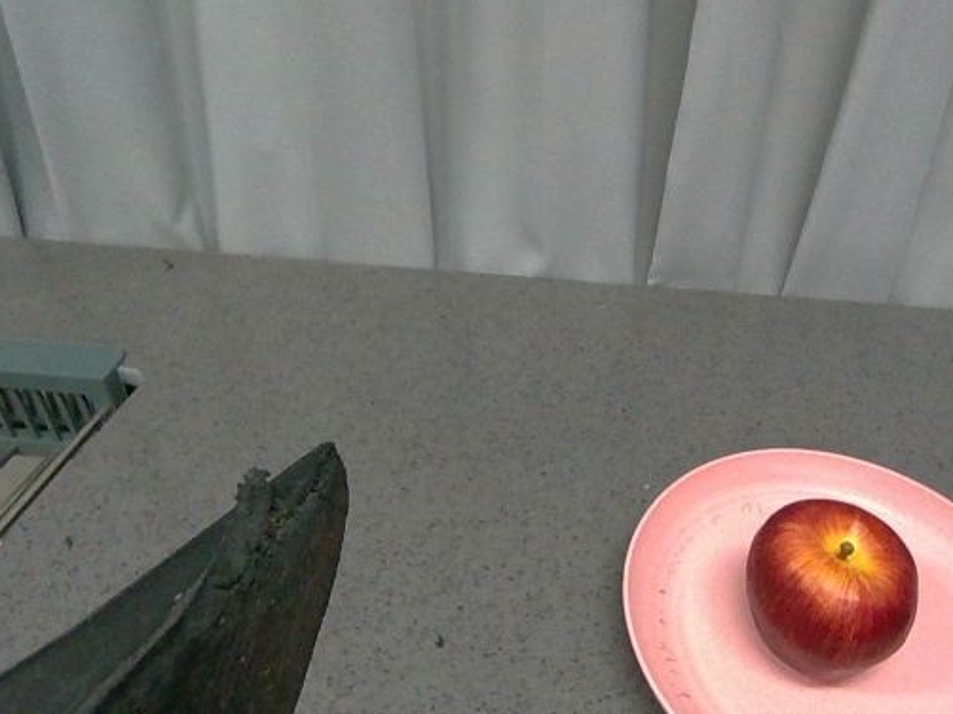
The apple measures 0.079 metres across.
The actual distance between the apple seen at <834, 580> and the plate seen at <942, 711> is close to 0.096 metres.
